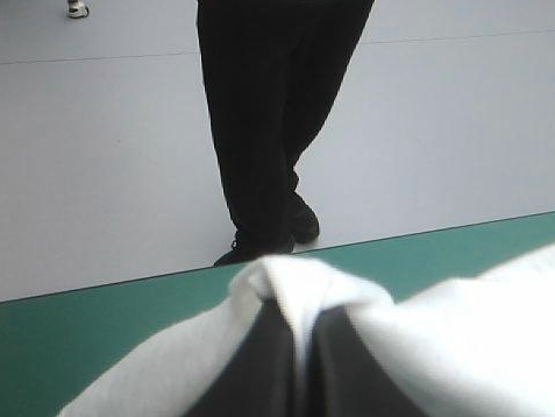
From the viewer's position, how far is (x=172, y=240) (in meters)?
1.38

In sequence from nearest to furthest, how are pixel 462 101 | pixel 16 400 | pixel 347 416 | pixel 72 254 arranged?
pixel 347 416
pixel 16 400
pixel 72 254
pixel 462 101

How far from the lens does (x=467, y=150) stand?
1.67m

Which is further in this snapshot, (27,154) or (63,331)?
(27,154)

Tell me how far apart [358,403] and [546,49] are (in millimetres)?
2337

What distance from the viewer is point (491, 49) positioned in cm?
207.9

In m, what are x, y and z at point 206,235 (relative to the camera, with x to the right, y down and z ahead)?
(-0.170, 0.065, 1.394)

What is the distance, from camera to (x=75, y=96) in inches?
67.25

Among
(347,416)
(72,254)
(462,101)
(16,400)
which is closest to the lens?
(347,416)

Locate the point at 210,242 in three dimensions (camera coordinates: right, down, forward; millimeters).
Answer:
(-160, 81, 1381)

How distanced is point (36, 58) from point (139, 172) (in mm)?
583

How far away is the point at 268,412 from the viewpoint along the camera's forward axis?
0.250 ft

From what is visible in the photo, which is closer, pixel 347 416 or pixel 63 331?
pixel 347 416

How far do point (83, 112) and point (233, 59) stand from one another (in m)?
1.08

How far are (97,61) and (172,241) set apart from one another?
78.3 cm

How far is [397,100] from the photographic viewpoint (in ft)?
5.96

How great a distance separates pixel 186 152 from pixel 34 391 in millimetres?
1138

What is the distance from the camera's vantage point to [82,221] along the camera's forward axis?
1.40 meters

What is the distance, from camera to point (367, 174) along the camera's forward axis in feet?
5.13

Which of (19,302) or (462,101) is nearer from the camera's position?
(19,302)

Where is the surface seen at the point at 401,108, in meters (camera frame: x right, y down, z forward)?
(0.391, -0.313, 1.783)

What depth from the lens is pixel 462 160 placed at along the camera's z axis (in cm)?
163.9

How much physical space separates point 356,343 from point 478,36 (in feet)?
7.36
